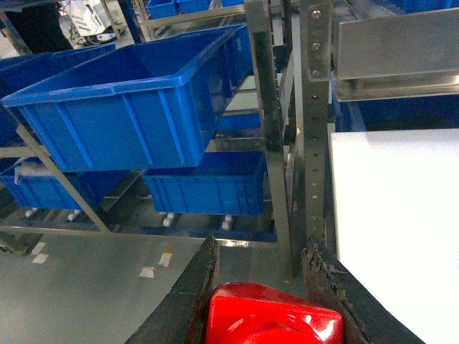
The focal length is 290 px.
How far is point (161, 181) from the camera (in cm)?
101.0
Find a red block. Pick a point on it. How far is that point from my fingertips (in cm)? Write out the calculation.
Where the fingertips would meet: pixel (260, 243), depth ~ 10.1 cm
Red block: pixel (272, 315), depth ~ 6.9 cm
Ahead = object depth - fingertip depth = 6.9 - 10.1 = -3.2 cm
Right of the fingertips ~ 0.0 cm
Down from the fingertips ~ 1.0 cm
Total distance = sqrt(ahead**2 + right**2 + down**2) = sqrt((-3.2)**2 + 0.0**2 + 1.0**2) = 3.4 cm
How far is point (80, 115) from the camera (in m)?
0.506
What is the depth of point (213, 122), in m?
0.632
